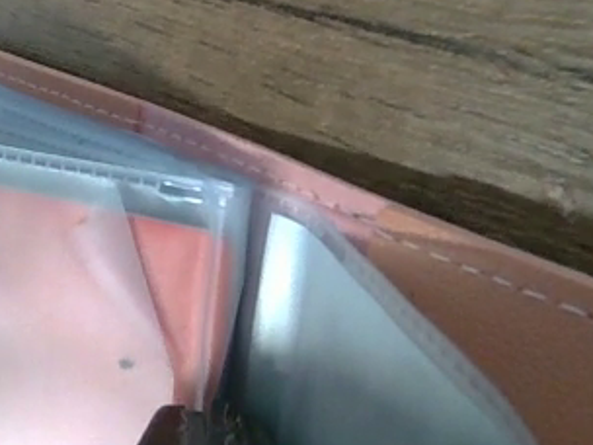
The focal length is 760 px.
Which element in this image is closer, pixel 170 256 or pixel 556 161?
pixel 556 161

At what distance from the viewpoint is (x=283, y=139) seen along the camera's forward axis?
0.091m

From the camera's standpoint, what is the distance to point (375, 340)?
0.082 metres

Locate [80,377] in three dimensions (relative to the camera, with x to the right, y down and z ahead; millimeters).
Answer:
(-29, 21, 101)

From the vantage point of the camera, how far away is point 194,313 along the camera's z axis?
0.094 m

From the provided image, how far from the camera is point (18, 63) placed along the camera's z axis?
0.412 ft

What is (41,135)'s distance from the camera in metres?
0.117

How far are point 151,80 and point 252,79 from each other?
0.064ft

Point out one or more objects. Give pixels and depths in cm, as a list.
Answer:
- salmon cover [551, 354]: 7.4 cm

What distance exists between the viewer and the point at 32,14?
4.83 inches

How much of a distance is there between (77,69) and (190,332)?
0.048m

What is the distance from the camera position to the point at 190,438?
84mm

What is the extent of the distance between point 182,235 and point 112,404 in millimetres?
26

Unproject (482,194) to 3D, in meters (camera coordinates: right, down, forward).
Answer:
(0.018, -0.003, 0.076)

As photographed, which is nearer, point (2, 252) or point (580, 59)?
point (580, 59)

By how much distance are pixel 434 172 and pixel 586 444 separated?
0.028 meters

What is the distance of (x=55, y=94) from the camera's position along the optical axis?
0.120m
